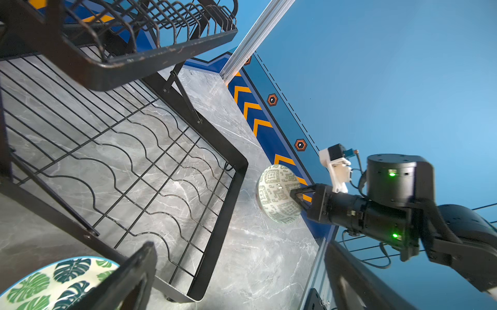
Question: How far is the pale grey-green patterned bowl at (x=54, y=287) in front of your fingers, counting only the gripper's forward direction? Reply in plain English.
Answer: I'd say 1.6 inches.

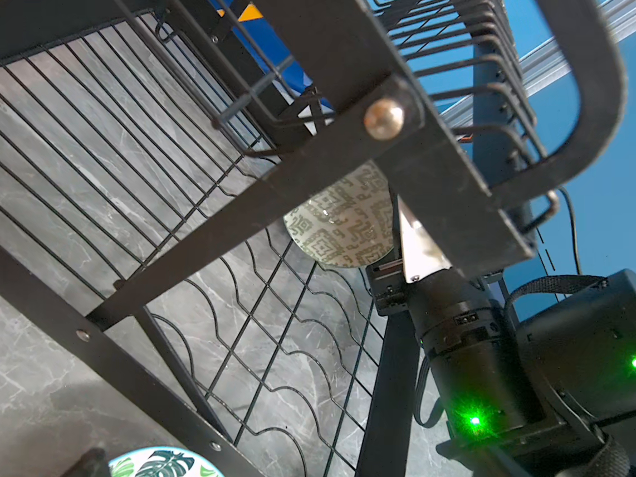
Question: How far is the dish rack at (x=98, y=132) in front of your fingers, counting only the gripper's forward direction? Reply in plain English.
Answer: I'd say 9.5 inches.

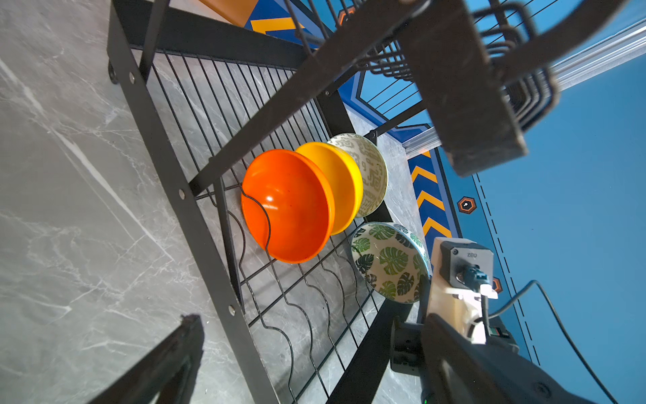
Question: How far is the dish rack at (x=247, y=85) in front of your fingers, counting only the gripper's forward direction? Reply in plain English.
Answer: I'd say 11.8 inches.

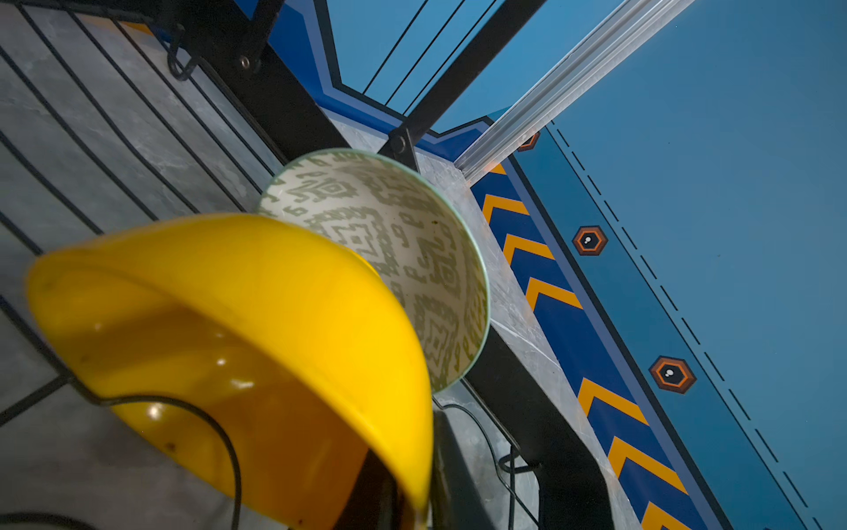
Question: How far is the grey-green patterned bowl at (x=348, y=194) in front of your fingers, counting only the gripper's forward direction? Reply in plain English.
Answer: I'd say 3.1 inches.

